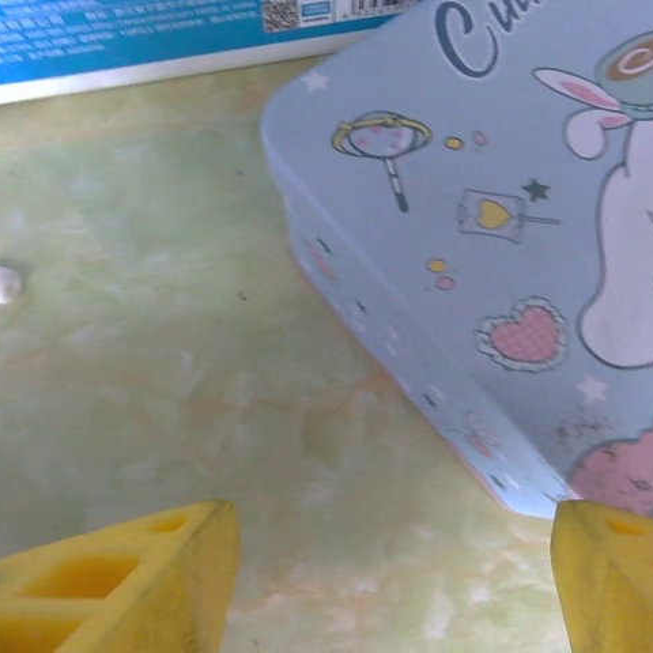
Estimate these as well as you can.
**Question:** Suppose you drive the end effector forward by 0.9 inches. Would you still come up short of the pale blue cartoon tin at <565, 260>? Answer yes or no.
**Answer:** yes

**Question:** To grab the pale blue cartoon tin at <565, 260>, do I steer left or right? Tell me briefly.
**Answer:** For the pale blue cartoon tin at <565, 260>, it's right.

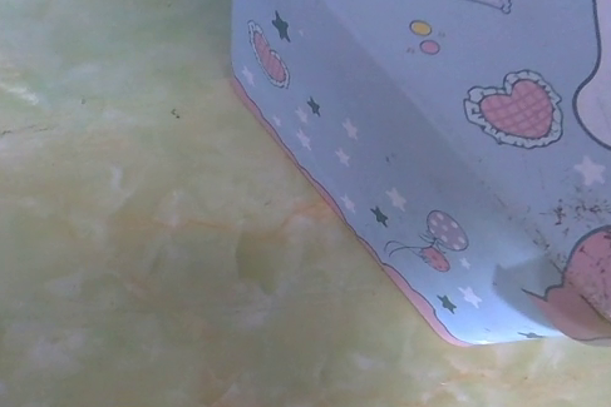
**Question:** Suppose you drive the end effector forward by 0.3 inches. Would you still come up short of the cartoon tin at <459, 138>? Answer yes or no.
**Answer:** yes

**Question:** To grab the cartoon tin at <459, 138>, do I steer left or right? Tell me briefly.
**Answer:** For the cartoon tin at <459, 138>, it's right.

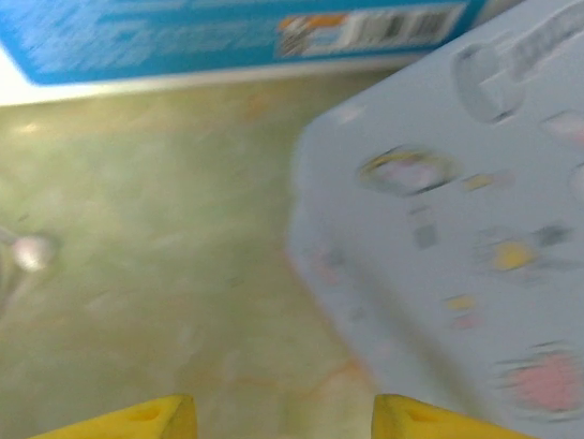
**Question:** Suppose you drive the end effector forward by 2 inches. Would you still come up short of the tin at <472, 215>? Answer yes or no.
**Answer:** no

**Question:** To grab the tin at <472, 215>, do I steer left or right? Tell me briefly.
**Answer:** For the tin at <472, 215>, it's right.

